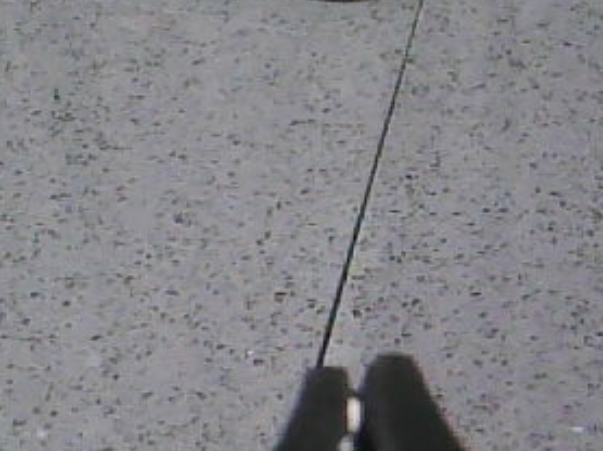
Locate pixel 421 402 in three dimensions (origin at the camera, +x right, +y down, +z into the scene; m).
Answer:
(0.012, 0.017, 0.103)

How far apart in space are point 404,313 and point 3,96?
17.2cm

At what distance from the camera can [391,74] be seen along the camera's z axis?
15.68 inches

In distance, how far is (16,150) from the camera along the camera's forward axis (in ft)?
1.221

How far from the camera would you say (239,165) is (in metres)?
0.365

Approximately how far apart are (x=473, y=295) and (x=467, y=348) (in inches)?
0.78

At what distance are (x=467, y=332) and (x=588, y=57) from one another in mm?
144

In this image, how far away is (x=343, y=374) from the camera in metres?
0.110

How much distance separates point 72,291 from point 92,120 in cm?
7.8

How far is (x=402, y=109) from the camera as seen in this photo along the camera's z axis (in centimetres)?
38.5

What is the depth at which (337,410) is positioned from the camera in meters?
0.101

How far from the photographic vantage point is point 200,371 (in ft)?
1.013

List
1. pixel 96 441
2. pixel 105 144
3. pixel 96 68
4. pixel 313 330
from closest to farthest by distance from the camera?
pixel 96 441
pixel 313 330
pixel 105 144
pixel 96 68

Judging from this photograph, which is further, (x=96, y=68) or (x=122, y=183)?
(x=96, y=68)

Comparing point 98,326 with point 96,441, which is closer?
point 96,441

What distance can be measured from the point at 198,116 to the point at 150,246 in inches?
2.46

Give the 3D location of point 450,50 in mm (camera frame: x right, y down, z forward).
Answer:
(58, -68, 408)

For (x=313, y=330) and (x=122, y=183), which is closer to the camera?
(x=313, y=330)

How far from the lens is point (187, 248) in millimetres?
341

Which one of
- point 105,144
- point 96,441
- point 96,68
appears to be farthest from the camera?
point 96,68

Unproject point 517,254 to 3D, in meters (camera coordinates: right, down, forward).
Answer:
(0.068, 0.009, 0.336)

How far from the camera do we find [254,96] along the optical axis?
39.0cm

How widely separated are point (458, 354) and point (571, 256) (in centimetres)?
5.4
